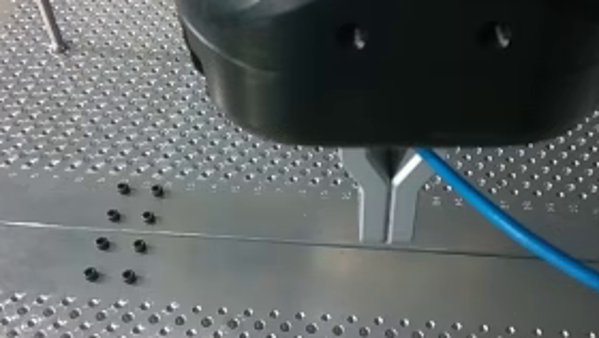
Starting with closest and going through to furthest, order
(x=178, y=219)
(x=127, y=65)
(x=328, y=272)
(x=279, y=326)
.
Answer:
(x=279, y=326), (x=328, y=272), (x=178, y=219), (x=127, y=65)

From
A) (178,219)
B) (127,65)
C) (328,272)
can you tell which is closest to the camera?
(328,272)

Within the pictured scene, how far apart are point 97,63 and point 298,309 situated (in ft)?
1.216

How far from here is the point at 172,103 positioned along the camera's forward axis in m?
0.664

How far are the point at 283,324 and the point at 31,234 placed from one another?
0.751ft

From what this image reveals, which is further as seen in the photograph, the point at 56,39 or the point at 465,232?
the point at 56,39

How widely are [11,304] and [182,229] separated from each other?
5.49 inches

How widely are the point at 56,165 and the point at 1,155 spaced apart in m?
0.055

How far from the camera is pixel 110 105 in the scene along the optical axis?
663 millimetres

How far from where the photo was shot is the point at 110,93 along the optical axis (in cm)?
67.6

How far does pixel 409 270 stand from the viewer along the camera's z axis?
20.45 inches

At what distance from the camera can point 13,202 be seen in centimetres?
58.1

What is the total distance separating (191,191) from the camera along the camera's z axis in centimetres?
58.3

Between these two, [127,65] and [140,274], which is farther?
[127,65]

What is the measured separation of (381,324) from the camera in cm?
48.7

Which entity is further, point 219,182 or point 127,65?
point 127,65

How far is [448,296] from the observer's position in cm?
50.2

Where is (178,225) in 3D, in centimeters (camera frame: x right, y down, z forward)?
(-10.2, 4.8, 55.7)

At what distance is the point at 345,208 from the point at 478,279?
128 millimetres

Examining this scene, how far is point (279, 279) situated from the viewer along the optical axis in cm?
51.8

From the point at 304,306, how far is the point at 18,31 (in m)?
0.478

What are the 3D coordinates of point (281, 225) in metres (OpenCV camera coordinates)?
(-0.015, 0.048, 0.554)

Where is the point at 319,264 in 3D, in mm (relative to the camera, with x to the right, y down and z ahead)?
(17, 78, 527)
